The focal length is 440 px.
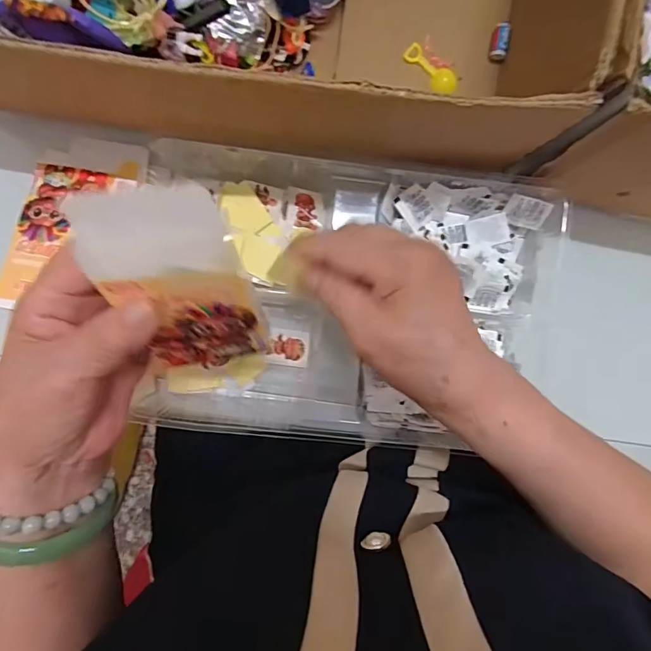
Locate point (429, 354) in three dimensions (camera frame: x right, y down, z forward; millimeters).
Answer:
(50, 14, 212)

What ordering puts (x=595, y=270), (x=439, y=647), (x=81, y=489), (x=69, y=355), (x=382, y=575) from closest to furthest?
(x=439, y=647)
(x=69, y=355)
(x=382, y=575)
(x=81, y=489)
(x=595, y=270)

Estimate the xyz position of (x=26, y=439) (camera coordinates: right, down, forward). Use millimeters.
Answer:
(-138, 53, 203)

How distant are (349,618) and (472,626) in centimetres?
5.3

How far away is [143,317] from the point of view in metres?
0.201

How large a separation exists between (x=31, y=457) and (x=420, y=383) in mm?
192

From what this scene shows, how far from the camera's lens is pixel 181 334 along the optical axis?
0.236 meters

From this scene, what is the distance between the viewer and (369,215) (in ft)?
1.086

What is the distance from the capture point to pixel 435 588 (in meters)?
0.202

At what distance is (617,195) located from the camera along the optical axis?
12.54 inches

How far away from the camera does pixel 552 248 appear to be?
99.2cm

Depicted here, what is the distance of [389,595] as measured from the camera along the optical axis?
0.680ft

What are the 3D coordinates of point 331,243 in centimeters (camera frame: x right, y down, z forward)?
(0.3, -4.4, 23.6)

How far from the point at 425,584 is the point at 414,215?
0.250 meters

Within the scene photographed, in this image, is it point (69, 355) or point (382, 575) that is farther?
point (382, 575)

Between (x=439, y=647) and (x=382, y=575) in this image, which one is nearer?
(x=439, y=647)

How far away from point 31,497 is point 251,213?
0.780ft

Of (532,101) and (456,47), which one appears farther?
(456,47)

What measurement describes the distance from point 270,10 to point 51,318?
260 millimetres

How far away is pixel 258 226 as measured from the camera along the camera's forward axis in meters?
0.355

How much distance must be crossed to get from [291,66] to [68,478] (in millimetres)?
332

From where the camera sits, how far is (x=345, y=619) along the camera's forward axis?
0.642 ft

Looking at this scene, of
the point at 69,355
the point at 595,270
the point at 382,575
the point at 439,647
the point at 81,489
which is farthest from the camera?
the point at 595,270
